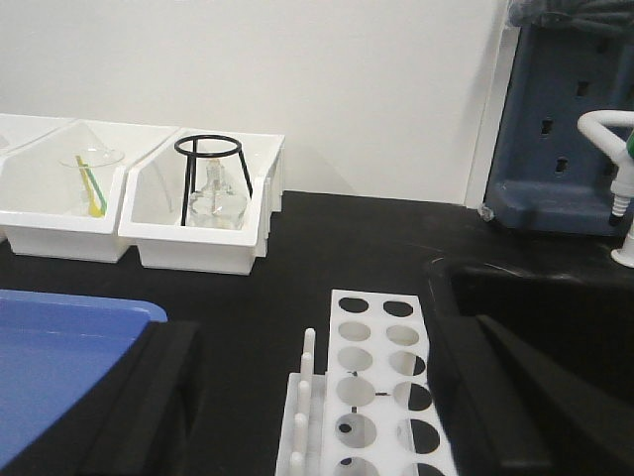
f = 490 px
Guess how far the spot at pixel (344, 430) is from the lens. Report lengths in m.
The spot at pixel (344, 430) sits about 0.27 meters away.
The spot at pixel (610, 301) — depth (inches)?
The camera is 24 inches from the spot at pixel (610, 301).
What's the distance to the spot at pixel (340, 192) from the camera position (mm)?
Looks like 817 millimeters.
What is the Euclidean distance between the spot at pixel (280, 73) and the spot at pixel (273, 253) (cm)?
Just about 29 centimeters.
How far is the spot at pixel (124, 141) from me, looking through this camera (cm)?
It's 74 centimeters away.
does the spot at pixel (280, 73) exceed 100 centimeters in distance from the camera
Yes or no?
no
